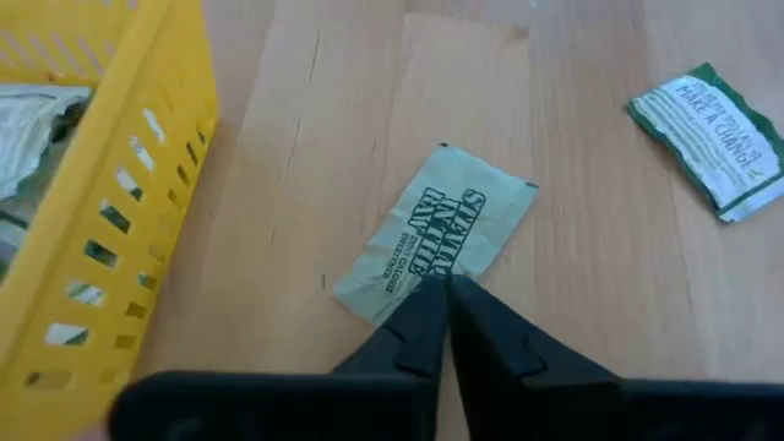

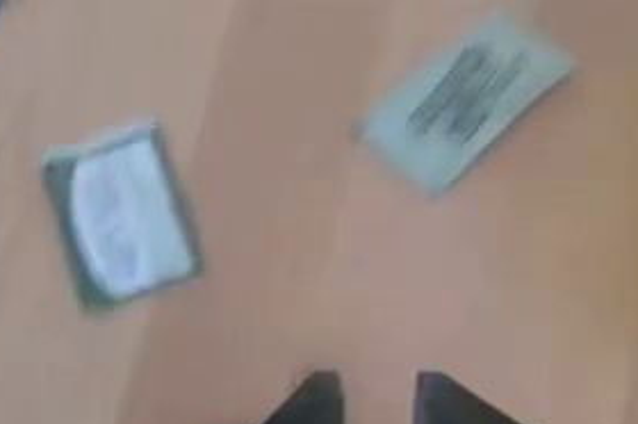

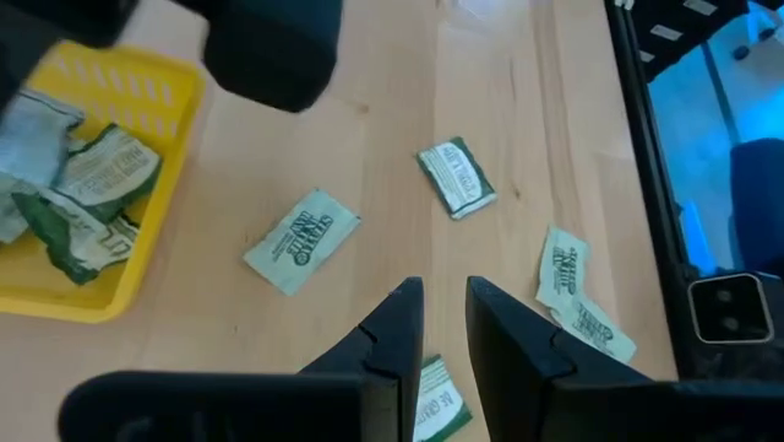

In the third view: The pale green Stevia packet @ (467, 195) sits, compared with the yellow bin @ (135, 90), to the right in the photo.
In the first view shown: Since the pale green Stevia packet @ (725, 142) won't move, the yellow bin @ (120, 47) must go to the right in the image to meet it.
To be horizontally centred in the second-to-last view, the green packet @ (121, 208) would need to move right.
